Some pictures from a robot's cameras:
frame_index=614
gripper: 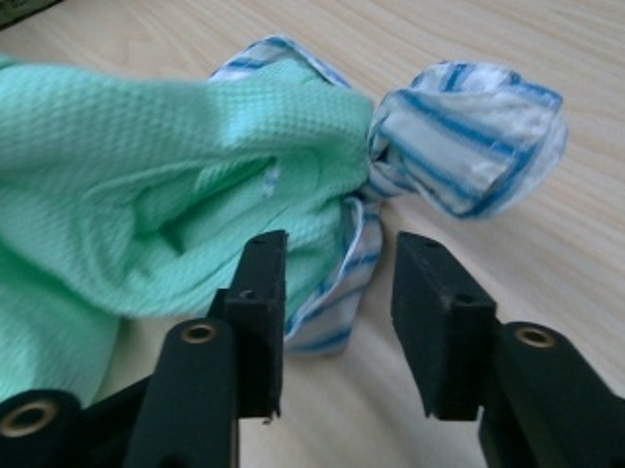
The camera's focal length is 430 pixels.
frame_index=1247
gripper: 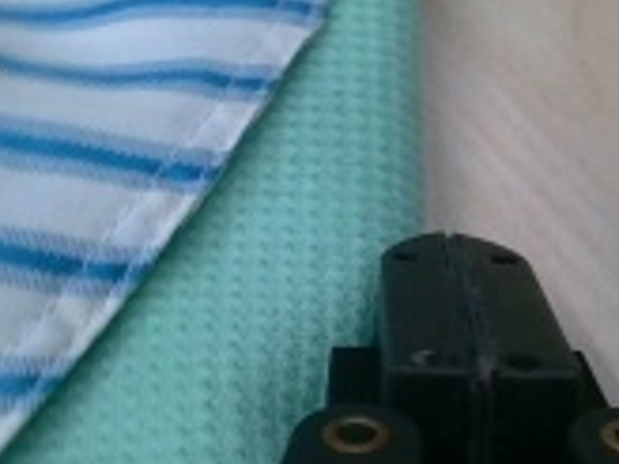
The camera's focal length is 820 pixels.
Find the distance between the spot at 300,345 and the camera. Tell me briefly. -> It's roughly 9.3 cm from the lens.
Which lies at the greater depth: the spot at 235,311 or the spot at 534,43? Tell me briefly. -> The spot at 534,43.
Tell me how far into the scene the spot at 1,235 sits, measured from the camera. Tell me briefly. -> Roughly 10.1 cm.
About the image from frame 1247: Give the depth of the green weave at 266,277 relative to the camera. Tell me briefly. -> The camera is 9.6 cm from the green weave at 266,277.
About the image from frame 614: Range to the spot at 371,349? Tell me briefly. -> Approximately 14.1 cm.
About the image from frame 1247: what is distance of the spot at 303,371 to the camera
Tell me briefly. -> It's about 9.1 cm away.
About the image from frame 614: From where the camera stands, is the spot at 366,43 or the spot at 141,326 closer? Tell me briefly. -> The spot at 141,326 is nearer the lens.
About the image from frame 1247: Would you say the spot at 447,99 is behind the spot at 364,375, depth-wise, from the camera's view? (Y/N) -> Y
